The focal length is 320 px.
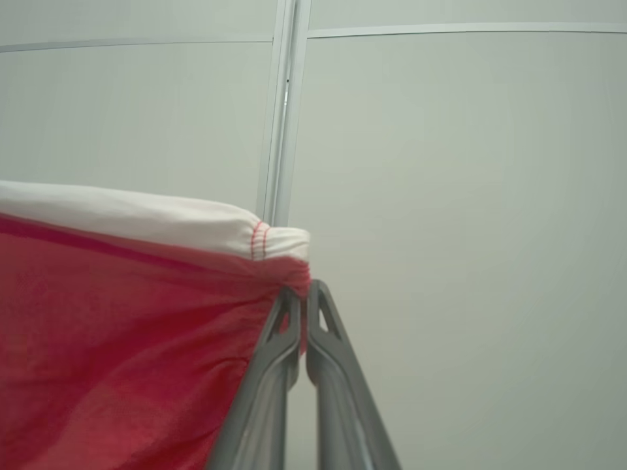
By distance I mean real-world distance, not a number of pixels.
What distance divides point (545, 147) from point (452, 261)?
26.9 cm

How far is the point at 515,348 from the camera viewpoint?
59.0 cm

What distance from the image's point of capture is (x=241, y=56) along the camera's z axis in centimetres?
74.3

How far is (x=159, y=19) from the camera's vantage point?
31.08 inches

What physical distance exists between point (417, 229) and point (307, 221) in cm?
21.8

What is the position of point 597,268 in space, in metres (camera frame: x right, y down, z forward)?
(0.510, 0.061, 0.586)

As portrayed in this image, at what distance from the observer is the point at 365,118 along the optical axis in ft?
2.22

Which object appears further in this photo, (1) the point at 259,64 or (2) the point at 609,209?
(1) the point at 259,64

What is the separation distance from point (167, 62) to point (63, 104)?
1.014 feet

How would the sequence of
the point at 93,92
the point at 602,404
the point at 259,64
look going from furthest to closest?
the point at 93,92 → the point at 259,64 → the point at 602,404

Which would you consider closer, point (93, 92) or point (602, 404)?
point (602, 404)

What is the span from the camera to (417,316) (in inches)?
24.44

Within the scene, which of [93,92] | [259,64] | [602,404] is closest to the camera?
[602,404]

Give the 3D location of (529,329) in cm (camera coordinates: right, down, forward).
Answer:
(39.5, 17.5, 59.1)

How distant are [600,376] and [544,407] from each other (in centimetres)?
11.1

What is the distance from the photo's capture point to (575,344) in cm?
57.6

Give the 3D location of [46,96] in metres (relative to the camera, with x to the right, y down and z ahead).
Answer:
(-0.701, -0.365, 0.822)

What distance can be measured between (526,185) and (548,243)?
0.12m

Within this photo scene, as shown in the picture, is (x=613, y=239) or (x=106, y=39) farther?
(x=106, y=39)

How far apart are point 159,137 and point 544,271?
2.783ft

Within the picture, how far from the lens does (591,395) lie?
1.844 ft

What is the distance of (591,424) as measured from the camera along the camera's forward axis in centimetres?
55.6

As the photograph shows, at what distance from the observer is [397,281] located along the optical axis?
63.3 centimetres
